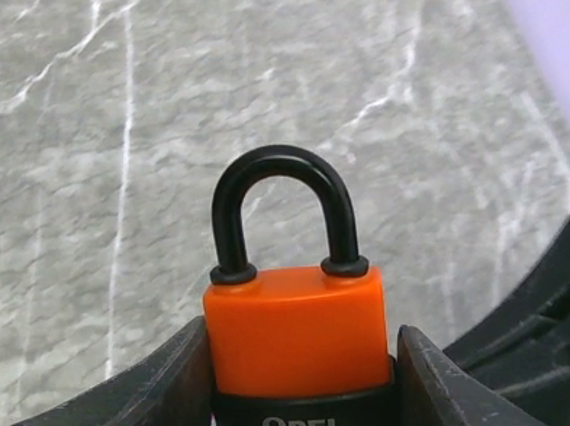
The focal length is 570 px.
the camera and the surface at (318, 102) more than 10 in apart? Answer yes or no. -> yes
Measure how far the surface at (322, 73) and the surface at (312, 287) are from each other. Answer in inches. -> 13.3
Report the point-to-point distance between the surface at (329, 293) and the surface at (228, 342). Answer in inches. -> 1.0
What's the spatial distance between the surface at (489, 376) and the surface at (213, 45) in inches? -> 12.9
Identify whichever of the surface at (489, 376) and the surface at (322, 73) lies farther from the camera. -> surface at (322, 73)
